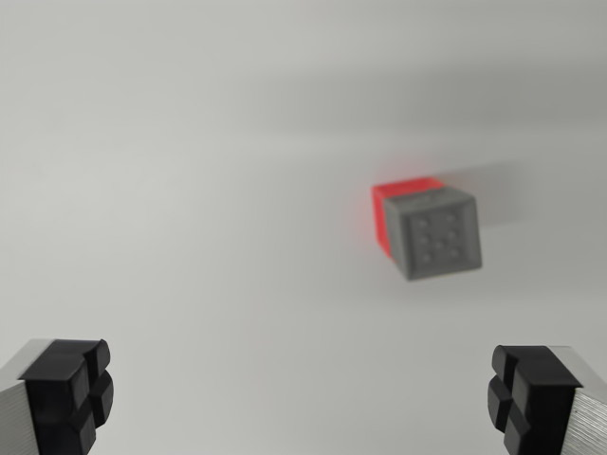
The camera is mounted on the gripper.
### distance camera the grey cube located at x=434, y=234
Use centimeters.
Around 34.4 centimeters.

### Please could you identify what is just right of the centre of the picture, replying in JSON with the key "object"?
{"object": "grey block with small bumps on its face, with a red block behind it"}

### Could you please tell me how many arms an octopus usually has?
Eight arms

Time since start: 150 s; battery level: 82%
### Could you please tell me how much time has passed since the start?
150 s

### What's the z-distance of the white tabletop located at x=190, y=190 from the camera in centimeters?
43.0 centimeters or so.

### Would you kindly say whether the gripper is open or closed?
It is open.

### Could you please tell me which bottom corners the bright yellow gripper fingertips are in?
The fingertips in the bottom left and bottom right corners are actually black, not yellow.

